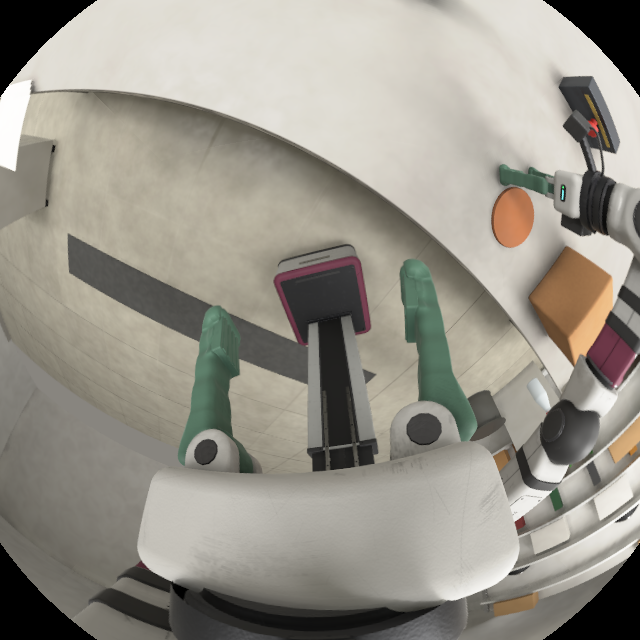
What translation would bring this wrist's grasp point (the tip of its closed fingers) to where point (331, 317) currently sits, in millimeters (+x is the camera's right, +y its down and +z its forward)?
(58, -1, 962)

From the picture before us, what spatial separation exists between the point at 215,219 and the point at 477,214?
3.695ft

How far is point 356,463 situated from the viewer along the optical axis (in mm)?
549

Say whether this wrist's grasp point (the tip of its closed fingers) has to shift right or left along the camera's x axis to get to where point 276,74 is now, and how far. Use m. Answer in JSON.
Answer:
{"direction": "left", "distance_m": 0.044}

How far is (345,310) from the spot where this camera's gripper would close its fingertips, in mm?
957

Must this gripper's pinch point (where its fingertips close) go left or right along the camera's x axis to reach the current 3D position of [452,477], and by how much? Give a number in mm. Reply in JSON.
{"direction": "right", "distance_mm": 28}

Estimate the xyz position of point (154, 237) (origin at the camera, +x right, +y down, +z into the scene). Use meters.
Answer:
(-0.930, -0.464, 1.037)

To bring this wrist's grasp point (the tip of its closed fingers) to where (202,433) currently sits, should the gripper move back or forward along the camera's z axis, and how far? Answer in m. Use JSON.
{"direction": "back", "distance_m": 0.070}

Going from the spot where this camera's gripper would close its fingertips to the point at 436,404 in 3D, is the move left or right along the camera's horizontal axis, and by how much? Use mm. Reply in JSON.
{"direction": "right", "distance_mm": 36}

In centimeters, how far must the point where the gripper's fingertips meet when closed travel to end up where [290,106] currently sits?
23.0

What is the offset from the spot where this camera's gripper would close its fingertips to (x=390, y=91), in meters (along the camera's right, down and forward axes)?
(0.084, -0.248, 0.032)

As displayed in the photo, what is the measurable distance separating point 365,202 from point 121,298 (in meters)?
1.685

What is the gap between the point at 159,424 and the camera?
92.24 inches

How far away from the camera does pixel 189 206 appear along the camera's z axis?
0.965 meters

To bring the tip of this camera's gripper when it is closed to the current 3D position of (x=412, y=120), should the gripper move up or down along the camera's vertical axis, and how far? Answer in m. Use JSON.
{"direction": "up", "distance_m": 0.221}

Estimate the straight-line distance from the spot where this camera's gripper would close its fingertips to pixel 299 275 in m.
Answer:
0.859

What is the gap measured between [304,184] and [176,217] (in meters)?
0.686

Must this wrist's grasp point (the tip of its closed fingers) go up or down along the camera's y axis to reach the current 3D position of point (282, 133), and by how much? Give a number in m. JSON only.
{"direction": "up", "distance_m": 0.196}

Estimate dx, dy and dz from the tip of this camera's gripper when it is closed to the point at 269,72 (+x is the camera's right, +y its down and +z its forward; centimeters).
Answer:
(-5.2, -26.3, 1.6)

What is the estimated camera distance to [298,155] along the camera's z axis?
867 millimetres
